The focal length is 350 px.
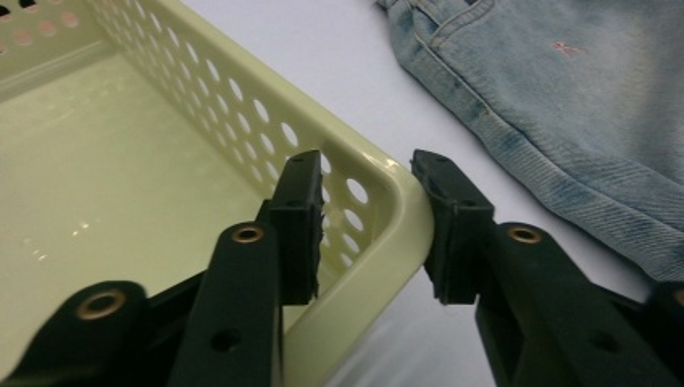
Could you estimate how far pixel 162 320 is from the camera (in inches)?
2.61

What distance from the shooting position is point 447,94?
210 millimetres

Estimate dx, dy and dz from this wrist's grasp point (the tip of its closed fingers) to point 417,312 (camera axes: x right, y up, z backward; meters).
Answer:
(0.022, -0.048, -0.037)

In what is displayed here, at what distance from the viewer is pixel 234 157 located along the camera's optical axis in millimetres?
181

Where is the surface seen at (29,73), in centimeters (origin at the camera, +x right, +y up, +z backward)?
(-20.0, 7.7, -22.3)

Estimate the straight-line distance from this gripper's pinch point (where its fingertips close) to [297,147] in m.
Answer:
0.031

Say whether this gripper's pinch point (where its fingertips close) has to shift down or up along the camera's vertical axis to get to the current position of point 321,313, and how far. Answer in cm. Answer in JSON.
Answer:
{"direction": "down", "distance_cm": 2.3}

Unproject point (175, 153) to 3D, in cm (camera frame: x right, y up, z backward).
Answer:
(-9.5, 2.3, -19.9)

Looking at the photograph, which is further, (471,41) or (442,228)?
(471,41)

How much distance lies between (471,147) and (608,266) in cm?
8.7

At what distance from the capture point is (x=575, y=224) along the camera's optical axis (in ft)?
0.562

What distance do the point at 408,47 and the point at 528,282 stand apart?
8.02 inches

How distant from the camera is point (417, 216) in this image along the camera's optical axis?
0.279 ft

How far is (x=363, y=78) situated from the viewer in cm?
23.5

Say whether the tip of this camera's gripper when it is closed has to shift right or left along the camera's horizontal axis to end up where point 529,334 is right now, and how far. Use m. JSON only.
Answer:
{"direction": "right", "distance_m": 0.021}

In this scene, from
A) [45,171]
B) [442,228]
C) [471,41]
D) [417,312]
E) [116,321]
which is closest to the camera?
[116,321]

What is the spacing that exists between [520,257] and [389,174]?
3.6 cm

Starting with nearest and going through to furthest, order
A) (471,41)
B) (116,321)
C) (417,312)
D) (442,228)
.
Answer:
(116,321), (442,228), (417,312), (471,41)

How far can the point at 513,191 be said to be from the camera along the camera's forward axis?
18.3 cm

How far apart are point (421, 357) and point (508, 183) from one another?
102 millimetres

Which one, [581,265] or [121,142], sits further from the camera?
[121,142]

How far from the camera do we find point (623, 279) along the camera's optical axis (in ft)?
0.510

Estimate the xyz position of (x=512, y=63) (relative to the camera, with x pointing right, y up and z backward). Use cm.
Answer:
(10.7, 8.2, -21.9)

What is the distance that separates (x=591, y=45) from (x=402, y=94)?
150mm

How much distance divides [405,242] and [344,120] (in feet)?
0.469

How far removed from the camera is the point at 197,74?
0.532 feet

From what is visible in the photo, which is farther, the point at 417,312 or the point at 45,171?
the point at 45,171
